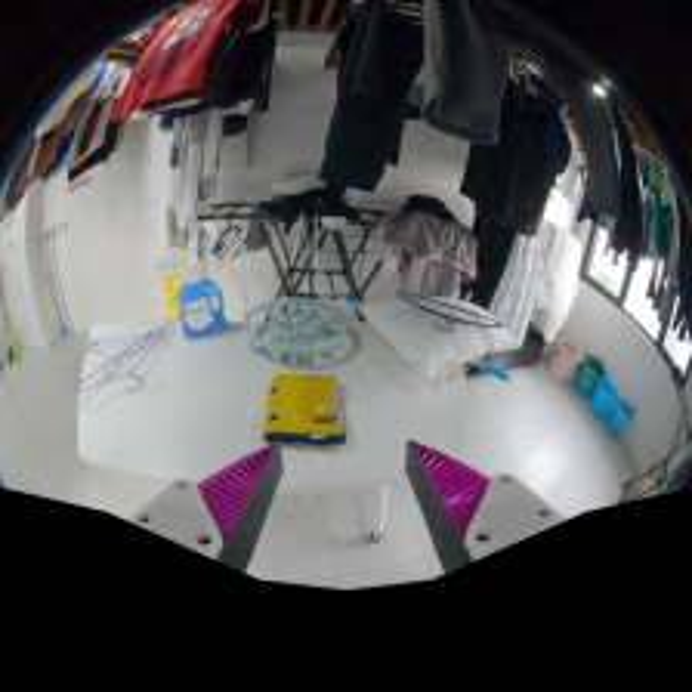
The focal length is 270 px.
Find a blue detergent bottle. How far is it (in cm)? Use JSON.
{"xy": [202, 304], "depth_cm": 72.8}
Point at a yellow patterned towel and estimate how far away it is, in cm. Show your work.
Pixel: (298, 406)
Endpoints: (267, 406), (335, 406)
Span in the image = 335 − 267 = 68 px
True span ≈ 15.0 cm
Depth = focal length × true span ÷ span in the image = 270 × 15.0 ÷ 68 = 59.6 cm
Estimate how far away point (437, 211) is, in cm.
133.0
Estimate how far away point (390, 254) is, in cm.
128.0
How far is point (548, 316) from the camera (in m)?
2.029
